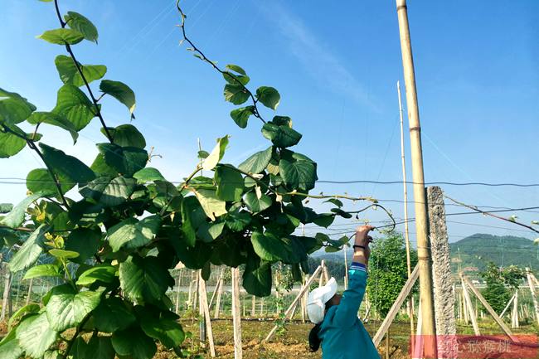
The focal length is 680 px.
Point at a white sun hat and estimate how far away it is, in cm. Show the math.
Location: (320, 300)
Opposite edges: (310, 320), (332, 277)
Size in pixels = √((332 − 310)² + (320 − 277)²) = 48 px
Real size ≈ 28.4 cm
Depth = focal length × real size ÷ size in pixels = 680 × 28.4 ÷ 48 = 402.3 cm
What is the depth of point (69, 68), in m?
3.040
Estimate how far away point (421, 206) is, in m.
4.531
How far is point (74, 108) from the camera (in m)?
3.038
